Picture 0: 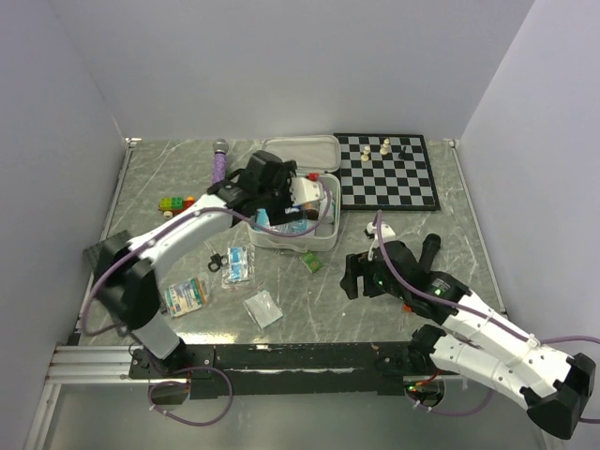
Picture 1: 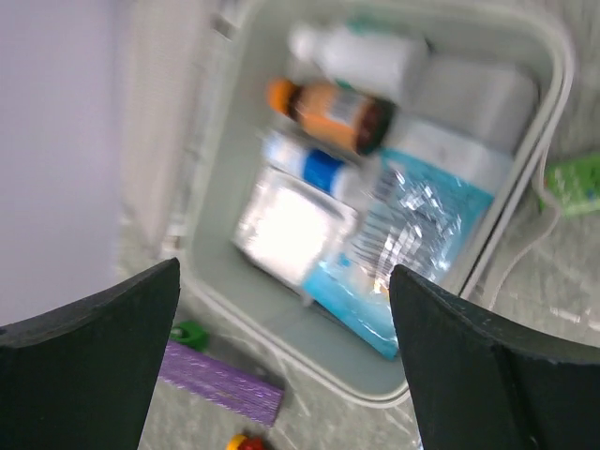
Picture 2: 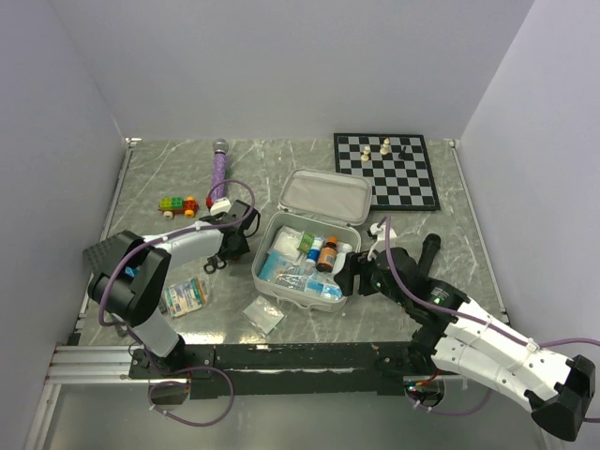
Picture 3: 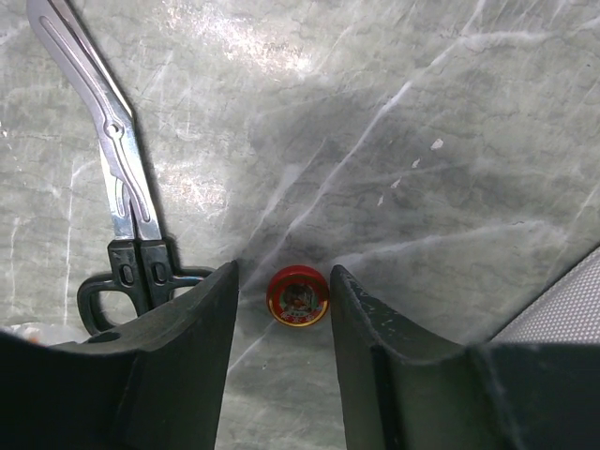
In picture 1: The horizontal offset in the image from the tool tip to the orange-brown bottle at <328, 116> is twenty-six millimetres to the right.
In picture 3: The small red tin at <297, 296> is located twelve millimetres from the end effector's fingertips.
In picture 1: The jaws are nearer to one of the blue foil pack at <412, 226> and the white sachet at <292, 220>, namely the blue foil pack.
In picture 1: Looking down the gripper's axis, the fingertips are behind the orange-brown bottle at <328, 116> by one hundred fifty-eight millimetres.
